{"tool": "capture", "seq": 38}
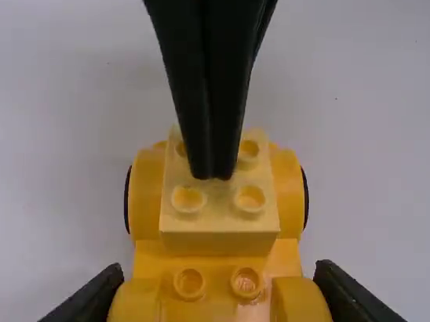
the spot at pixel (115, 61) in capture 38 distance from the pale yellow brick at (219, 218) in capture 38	14.2 centimeters
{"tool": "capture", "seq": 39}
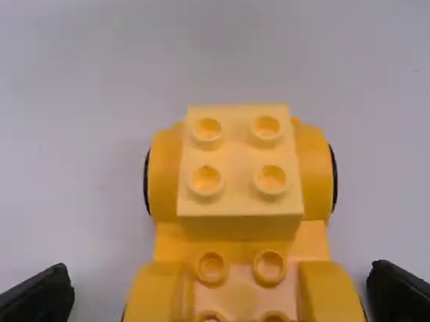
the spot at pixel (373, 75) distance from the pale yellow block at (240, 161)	10.9 centimeters
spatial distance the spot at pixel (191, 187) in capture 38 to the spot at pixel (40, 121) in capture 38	11.1 centimeters
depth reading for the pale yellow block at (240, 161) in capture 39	8.6 centimeters
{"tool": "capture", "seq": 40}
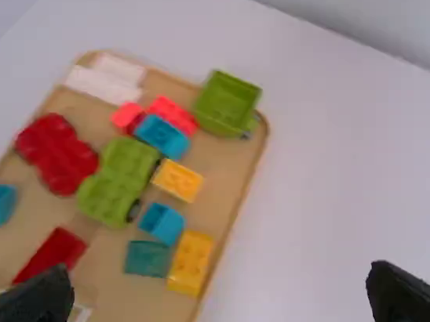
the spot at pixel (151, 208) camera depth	32.4 centimeters
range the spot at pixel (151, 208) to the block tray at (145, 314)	10.5 centimeters
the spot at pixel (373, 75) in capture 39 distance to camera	15.4 centimeters
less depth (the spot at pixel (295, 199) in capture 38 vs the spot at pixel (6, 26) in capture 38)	the spot at pixel (295, 199) in capture 38
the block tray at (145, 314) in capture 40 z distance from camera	29.8 centimeters
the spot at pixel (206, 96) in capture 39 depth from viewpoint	15.4 centimeters
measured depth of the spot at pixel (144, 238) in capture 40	32.7 centimeters
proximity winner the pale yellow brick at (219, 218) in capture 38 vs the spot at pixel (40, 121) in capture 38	the pale yellow brick at (219, 218) in capture 38
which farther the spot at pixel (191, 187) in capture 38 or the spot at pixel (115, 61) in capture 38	the spot at pixel (115, 61) in capture 38
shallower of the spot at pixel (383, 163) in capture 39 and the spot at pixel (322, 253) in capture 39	the spot at pixel (322, 253) in capture 39
